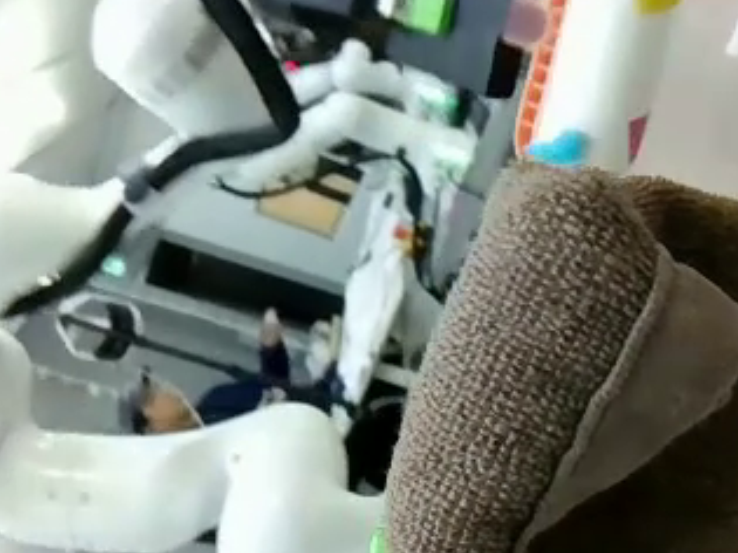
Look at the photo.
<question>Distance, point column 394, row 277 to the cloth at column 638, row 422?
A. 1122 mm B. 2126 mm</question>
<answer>B. 2126 mm</answer>
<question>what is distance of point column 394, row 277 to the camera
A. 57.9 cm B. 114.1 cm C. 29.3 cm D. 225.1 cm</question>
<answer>D. 225.1 cm</answer>
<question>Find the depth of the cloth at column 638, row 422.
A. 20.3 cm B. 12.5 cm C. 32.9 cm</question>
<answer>B. 12.5 cm</answer>
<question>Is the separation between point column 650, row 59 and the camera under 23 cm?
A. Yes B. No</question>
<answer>B. No</answer>
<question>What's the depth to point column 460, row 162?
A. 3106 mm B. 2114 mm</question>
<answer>B. 2114 mm</answer>
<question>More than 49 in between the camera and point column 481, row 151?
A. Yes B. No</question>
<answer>A. Yes</answer>
